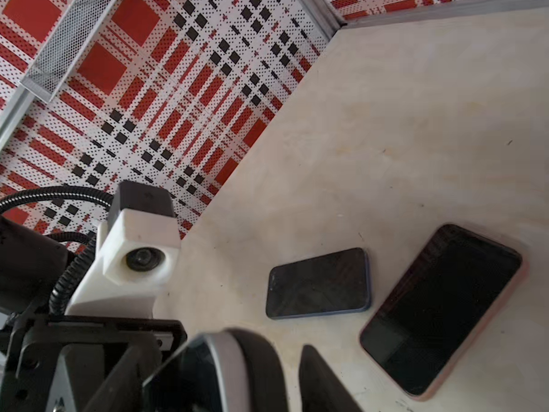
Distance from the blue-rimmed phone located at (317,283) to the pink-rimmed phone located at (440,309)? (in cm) ~13.5 cm
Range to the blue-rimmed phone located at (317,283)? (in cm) ~40.9 cm
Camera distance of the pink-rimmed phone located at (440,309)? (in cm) ~31.1 cm
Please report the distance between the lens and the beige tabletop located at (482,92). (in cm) ~40.7 cm
